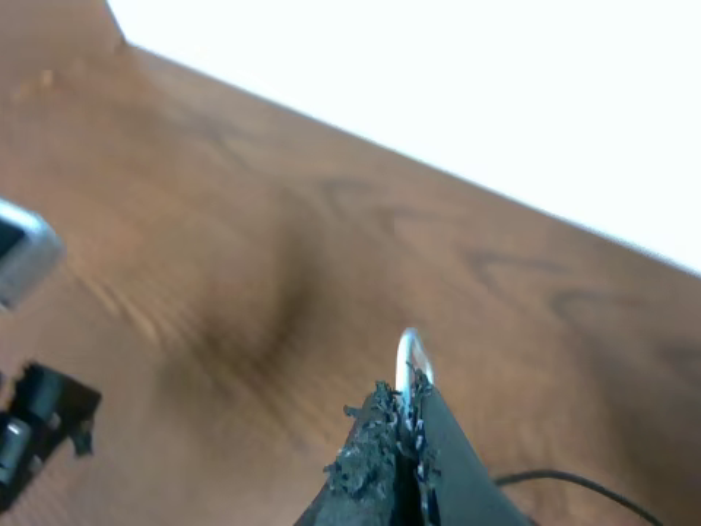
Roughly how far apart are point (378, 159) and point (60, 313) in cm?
37.9

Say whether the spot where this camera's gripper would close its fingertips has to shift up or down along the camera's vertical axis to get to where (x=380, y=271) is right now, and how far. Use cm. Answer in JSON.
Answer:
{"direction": "up", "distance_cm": 2.6}

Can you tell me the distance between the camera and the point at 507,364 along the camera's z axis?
0.41 meters

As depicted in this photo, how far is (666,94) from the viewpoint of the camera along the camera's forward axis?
354 mm

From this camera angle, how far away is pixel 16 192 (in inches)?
24.10

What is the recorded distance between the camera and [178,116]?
0.67m

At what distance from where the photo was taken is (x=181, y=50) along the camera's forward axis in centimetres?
73.9

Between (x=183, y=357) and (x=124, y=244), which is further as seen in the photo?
(x=124, y=244)

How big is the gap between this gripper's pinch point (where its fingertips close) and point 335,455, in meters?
0.31

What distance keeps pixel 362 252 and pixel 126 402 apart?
258mm

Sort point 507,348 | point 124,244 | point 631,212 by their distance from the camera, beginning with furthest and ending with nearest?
point 124,244, point 631,212, point 507,348

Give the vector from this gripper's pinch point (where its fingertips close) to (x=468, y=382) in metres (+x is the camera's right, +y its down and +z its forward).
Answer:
(0.095, 0.069, 0.310)

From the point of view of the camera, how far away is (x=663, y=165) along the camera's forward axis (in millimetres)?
394

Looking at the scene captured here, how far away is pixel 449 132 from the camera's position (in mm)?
524

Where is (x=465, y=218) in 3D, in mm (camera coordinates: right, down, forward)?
(127, -49, 512)

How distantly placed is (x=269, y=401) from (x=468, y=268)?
0.748 feet

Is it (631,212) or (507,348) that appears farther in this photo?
(631,212)

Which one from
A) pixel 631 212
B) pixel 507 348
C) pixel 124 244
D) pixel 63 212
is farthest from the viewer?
pixel 63 212

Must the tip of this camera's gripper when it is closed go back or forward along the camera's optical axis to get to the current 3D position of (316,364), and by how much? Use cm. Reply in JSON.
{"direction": "forward", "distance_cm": 33.6}

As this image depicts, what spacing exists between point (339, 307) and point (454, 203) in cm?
18.0

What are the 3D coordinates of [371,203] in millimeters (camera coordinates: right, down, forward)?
(25, -67, 540)

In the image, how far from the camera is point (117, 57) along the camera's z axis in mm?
783

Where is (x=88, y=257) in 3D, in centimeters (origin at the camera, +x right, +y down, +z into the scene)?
(-28.2, -0.6, 53.6)

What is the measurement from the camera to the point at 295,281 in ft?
1.60

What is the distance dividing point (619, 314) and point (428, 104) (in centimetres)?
29.3

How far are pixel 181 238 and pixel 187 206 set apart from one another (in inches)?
1.91

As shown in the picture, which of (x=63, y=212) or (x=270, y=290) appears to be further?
(x=63, y=212)
